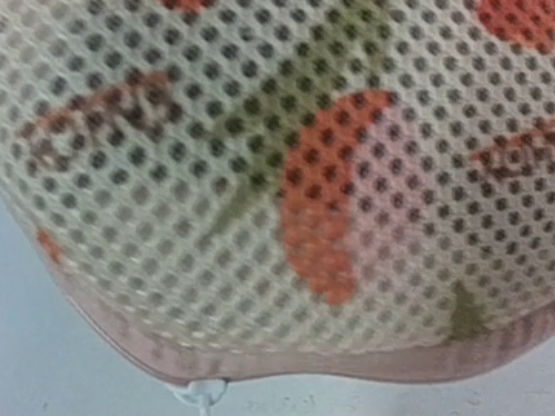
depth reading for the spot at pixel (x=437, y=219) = 8.4 centimeters.
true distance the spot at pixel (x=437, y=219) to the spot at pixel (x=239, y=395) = 18.8 centimeters.
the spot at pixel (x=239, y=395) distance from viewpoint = 24.4 centimeters.
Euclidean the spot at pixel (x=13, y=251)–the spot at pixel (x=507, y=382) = 31.8 centimeters.
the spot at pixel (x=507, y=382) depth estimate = 21.0 centimeters.
